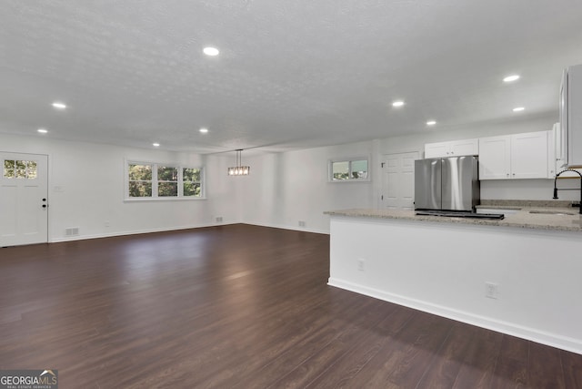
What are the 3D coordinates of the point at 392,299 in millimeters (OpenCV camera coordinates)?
(1131, 1167, 3154)

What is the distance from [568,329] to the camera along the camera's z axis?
2.24 m

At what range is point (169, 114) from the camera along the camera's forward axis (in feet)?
14.8

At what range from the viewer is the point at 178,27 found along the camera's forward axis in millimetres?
2139

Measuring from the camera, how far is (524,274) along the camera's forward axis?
2428 mm

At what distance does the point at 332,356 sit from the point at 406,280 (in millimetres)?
1404

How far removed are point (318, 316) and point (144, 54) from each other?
294cm

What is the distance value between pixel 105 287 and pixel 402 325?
138 inches

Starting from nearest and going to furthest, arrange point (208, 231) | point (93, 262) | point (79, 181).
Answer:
point (93, 262) → point (79, 181) → point (208, 231)

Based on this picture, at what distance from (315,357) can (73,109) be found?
473 centimetres

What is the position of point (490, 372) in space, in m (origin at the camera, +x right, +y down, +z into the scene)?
(1.36, 1.21, 1.93)

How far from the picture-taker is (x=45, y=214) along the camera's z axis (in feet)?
21.5

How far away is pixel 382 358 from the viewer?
2.08 meters

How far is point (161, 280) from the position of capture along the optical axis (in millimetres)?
3875

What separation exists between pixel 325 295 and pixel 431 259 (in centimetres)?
123

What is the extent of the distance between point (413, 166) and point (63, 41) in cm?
600

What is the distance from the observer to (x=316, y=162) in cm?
827

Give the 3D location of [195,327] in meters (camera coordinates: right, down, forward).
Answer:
(-0.86, 1.20, 2.55)

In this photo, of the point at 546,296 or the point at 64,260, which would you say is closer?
the point at 546,296

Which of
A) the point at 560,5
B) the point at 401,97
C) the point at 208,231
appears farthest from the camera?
the point at 208,231

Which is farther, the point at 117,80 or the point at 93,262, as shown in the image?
the point at 93,262

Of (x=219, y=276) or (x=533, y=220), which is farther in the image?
(x=219, y=276)

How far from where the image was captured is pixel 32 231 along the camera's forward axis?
6418mm
